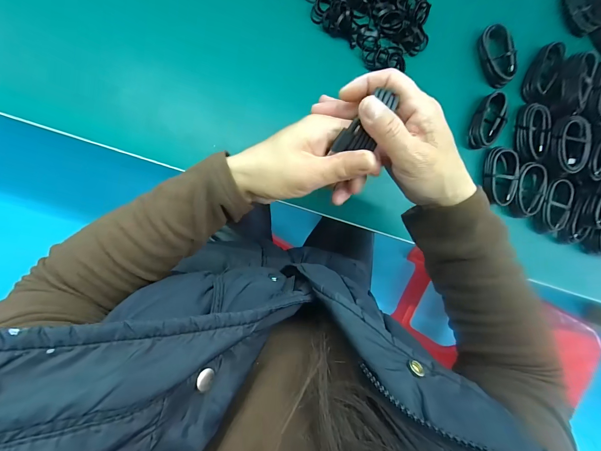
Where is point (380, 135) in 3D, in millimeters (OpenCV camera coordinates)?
(60, -67, 218)

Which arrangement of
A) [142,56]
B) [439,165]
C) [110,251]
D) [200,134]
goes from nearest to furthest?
[439,165] < [110,251] < [142,56] < [200,134]

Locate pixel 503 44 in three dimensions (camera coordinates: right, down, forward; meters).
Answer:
(0.260, -0.232, 0.376)

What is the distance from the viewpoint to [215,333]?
0.13 metres

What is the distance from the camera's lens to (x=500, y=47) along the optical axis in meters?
0.38

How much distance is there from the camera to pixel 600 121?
381 millimetres

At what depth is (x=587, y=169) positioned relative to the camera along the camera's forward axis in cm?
37.9

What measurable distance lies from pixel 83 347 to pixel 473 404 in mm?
198

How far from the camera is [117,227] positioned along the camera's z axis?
0.812ft

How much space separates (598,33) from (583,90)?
0.380ft

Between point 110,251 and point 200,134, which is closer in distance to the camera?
point 110,251

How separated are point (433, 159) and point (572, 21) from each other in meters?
0.39

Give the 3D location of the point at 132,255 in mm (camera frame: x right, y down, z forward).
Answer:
(-144, 26, 253)

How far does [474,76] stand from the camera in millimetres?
401

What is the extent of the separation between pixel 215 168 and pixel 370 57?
0.832ft

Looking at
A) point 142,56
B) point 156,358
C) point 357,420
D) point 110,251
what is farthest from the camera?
point 142,56

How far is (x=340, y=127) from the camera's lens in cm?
23.4

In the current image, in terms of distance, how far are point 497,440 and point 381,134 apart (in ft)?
0.65

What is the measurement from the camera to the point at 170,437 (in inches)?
4.81

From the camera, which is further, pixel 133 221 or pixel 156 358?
pixel 133 221

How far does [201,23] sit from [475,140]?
41.5cm

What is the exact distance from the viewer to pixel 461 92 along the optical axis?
411mm

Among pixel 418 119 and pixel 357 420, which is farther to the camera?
pixel 418 119
